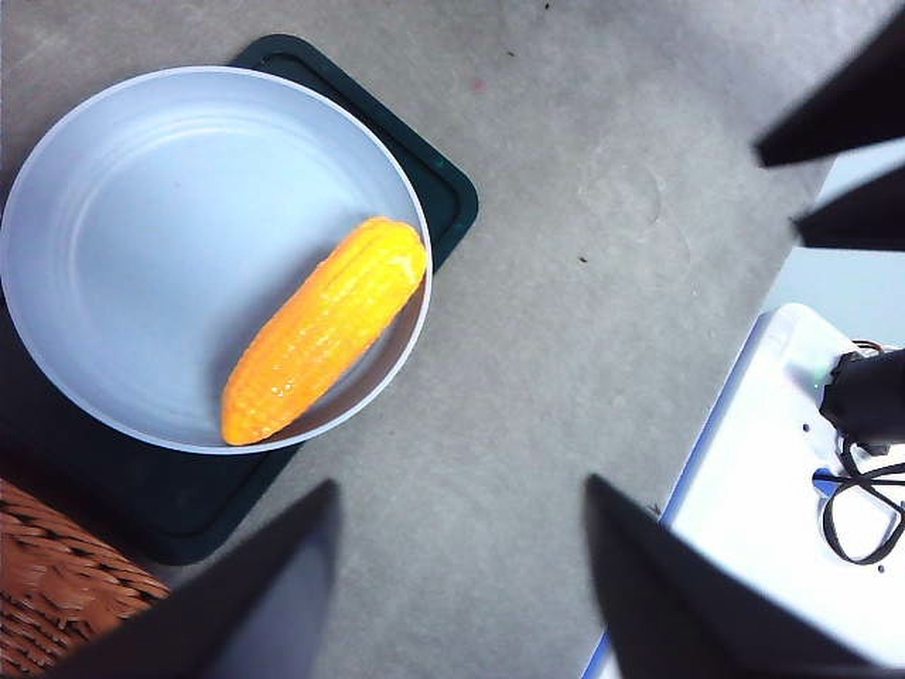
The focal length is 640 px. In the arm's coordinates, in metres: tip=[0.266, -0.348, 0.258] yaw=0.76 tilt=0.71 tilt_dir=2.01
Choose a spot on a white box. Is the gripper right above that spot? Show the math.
White box: pixel (792, 453)
Going straight down, the gripper lands at: (349, 530)
Offset right in the image ≈ 0.294 m
Offset up in the image ≈ 0.051 m
Image right, in the arm's axes = (cos(yaw), sin(yaw)) = (cos(0.76), sin(0.76)) = (0.725, 0.689)
Image up, in the arm's axes = (-sin(yaw), cos(yaw)) = (-0.689, 0.725)
Move = offset right × image right + offset up × image up = 0.294 × (0.725, 0.689) + 0.051 × (-0.689, 0.725) = (0.178, 0.240) m
Target = tip + move = (0.266, -0.348) + (0.178, 0.240) = (0.444, -0.108) m
Distance to move = √(0.178² + 0.240²) = 0.299 m
Lined up (within 0.02 m)? 0.299 ≥ 0.02, so no
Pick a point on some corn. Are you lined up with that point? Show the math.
Corn: pixel (327, 330)
Going straight down, the gripper lands at: (349, 530)
Offset right in the image ≈ -0.021 m
Offset up in the image ≈ 0.089 m
Image right, in the arm's axes = (cos(yaw), sin(yaw)) = (cos(0.76), sin(0.76)) = (0.725, 0.689)
Image up, in the arm's axes = (-sin(yaw), cos(yaw)) = (-0.689, 0.725)
Move = offset right × image right + offset up × image up = -0.021 × (0.725, 0.689) + 0.089 × (-0.689, 0.725) = (-0.077, 0.050) m
Target = tip + move = (0.266, -0.348) + (-0.077, 0.050) = (0.189, -0.298) m
Distance to move = √((-0.077)² + 0.050²) = 0.092 m
Lined up (within 0.02 m)? 0.092 ≥ 0.02, so no
